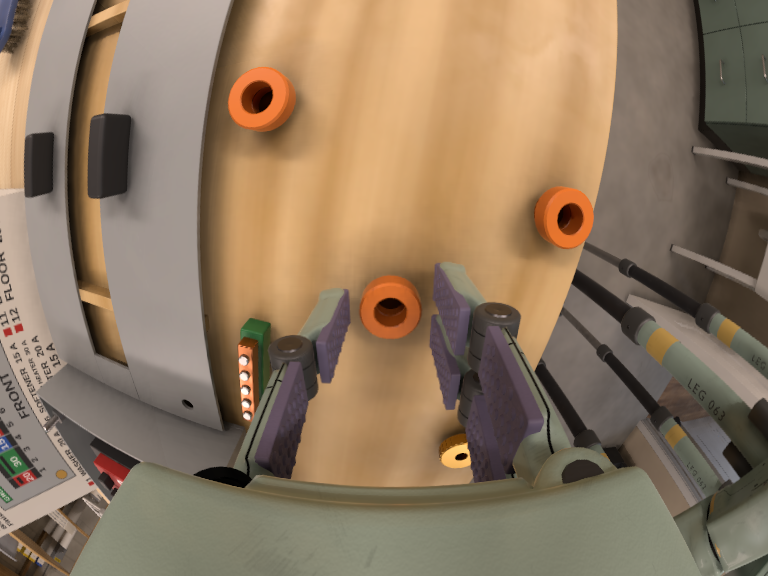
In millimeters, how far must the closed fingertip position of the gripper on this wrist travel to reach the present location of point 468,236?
58

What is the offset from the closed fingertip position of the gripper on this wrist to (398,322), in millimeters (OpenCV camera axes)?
(4, 1, 16)

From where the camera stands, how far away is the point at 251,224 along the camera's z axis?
0.145 metres

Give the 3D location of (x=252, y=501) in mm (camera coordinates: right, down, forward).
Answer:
(-17, 28, 31)

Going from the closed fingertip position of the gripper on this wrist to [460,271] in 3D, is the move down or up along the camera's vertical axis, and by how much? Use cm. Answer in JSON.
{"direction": "up", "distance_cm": 2.2}

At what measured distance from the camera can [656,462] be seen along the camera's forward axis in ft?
3.790

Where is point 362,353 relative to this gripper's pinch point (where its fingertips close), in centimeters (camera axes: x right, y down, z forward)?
(-1.5, 2.2, 4.3)

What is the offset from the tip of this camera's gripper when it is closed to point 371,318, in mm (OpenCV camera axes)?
(-9, -1, 12)

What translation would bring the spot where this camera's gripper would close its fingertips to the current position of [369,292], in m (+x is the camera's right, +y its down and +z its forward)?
(-0.009, -0.013, 0.007)

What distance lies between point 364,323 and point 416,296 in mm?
27

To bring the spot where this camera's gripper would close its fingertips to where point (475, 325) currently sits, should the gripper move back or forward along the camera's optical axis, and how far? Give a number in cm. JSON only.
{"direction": "back", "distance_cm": 4.0}

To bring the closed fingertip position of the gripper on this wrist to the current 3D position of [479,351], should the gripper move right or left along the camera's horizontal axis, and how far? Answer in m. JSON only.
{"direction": "right", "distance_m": 0.026}

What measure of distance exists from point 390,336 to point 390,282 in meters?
0.027

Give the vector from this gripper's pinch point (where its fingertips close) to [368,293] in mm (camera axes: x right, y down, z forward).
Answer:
(-10, -13, 7)

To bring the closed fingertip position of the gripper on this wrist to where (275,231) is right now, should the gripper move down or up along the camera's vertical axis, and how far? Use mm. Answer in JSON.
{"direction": "up", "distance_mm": 44}

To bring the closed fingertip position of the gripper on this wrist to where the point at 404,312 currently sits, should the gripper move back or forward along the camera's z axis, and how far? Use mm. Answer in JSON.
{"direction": "forward", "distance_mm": 18}

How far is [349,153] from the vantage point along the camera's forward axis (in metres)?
0.132

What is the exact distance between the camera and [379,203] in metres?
0.141

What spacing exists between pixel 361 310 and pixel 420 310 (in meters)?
0.027

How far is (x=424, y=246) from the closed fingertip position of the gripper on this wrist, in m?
0.044
